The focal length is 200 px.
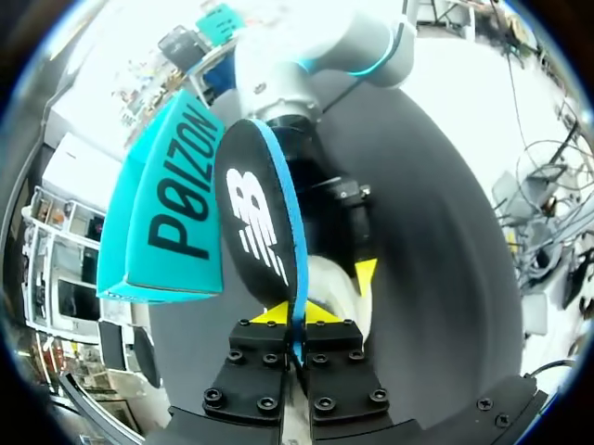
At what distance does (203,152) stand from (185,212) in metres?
0.142

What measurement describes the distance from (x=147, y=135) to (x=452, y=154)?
2.113 feet

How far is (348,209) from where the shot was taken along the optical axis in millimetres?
172

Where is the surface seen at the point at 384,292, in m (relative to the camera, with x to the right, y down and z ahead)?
(0.094, 0.070, 0.190)

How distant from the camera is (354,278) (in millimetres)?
174

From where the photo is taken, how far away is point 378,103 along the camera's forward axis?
0.264 meters

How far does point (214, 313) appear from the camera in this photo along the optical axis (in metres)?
0.273

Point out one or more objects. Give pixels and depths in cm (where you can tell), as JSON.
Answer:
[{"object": "shoebox wall", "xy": [172, 209], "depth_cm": 23.2}, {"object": "insole", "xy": [256, 218]}]

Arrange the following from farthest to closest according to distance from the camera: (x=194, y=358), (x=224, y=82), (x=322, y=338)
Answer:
(x=224, y=82) > (x=194, y=358) > (x=322, y=338)

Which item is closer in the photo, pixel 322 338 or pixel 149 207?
pixel 322 338

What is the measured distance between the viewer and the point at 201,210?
28.8 centimetres

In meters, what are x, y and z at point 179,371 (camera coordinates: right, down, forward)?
(-0.250, 0.304, 0.273)

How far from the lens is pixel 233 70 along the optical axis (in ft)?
5.463

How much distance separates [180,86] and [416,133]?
254.2cm

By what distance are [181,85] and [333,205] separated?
257.2cm

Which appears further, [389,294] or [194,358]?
[194,358]

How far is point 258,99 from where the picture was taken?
0.556 ft

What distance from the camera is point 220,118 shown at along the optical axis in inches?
18.02
